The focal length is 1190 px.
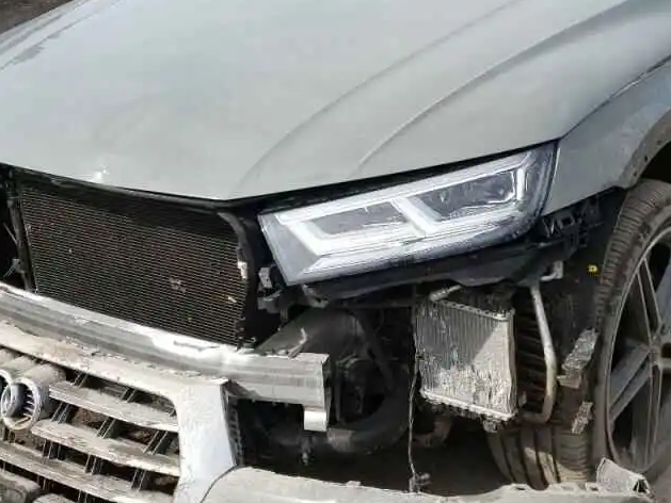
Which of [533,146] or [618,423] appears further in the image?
[618,423]

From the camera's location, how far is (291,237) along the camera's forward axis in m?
2.36

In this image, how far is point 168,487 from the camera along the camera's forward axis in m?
2.37

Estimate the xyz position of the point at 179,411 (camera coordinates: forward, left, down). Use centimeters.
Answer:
(231, 30, 30)

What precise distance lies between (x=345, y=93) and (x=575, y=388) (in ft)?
2.60

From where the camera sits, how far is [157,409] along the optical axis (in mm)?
2382

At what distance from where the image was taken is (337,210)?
2354 mm

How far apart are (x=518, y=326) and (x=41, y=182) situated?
111 centimetres

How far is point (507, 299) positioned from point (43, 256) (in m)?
1.09

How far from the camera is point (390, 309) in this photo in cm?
249

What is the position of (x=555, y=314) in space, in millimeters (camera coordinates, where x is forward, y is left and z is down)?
(2502, -461, 133)

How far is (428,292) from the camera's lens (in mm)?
2405

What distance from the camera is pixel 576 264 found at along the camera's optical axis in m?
2.53

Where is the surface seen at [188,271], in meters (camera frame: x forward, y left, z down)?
(2.50, 0.31, 0.04)

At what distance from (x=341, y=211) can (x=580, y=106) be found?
579 mm

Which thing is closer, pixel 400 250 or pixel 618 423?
pixel 400 250

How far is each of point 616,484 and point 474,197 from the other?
608mm

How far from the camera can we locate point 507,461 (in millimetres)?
2778

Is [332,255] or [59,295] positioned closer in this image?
[332,255]

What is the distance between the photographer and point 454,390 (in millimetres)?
2442

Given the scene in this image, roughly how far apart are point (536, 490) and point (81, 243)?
1.12 metres
